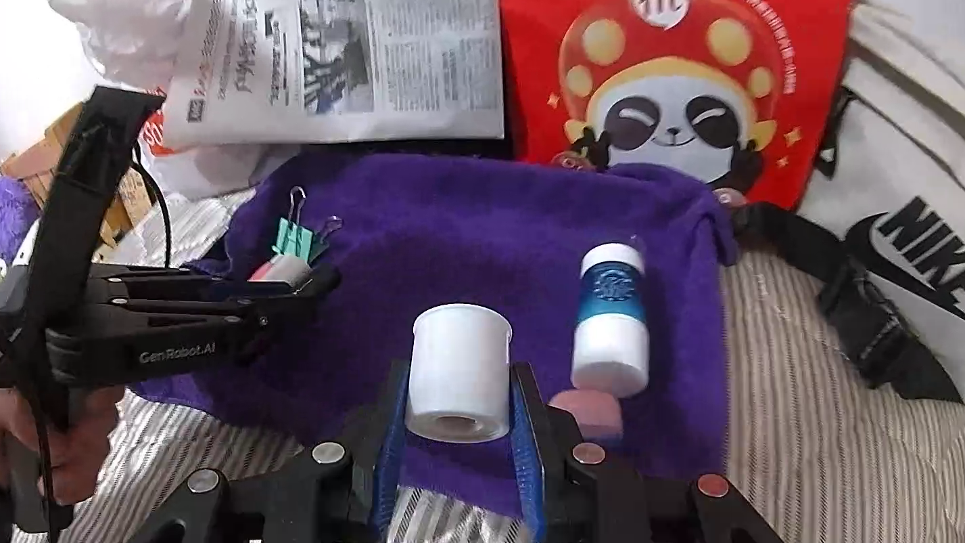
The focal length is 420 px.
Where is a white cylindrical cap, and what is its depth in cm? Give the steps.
Pixel: (460, 374)
Endpoints: (410, 372), (509, 374)
Size in pixels = √((509 − 410)² + (374 − 372)²) = 99 px
True size ≈ 2.6 cm
Depth = focal length × true size ÷ size in pixels = 420 × 2.6 ÷ 99 = 11.0 cm
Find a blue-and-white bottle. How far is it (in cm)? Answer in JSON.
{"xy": [609, 319], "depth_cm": 18.2}
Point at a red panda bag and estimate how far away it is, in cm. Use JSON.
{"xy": [660, 5], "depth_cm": 18.6}
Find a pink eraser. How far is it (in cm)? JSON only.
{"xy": [589, 414], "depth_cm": 16.7}
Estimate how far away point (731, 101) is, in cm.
20.5
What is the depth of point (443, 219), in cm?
30.0
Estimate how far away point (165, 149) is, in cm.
32.0
